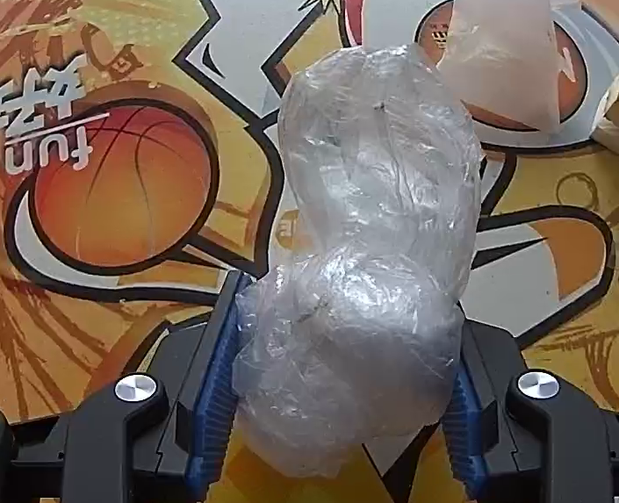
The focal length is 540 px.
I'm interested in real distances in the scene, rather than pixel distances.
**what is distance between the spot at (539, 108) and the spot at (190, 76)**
approx 11.1cm

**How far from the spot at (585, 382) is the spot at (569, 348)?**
Around 1.1cm, point to point.

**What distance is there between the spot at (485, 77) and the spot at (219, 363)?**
About 11.3cm, straight-line.

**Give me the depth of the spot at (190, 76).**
Estimated at 16.2cm.

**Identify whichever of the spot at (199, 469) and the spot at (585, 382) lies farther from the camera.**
The farther one is the spot at (585, 382).

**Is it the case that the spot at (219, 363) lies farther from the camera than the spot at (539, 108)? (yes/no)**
No.

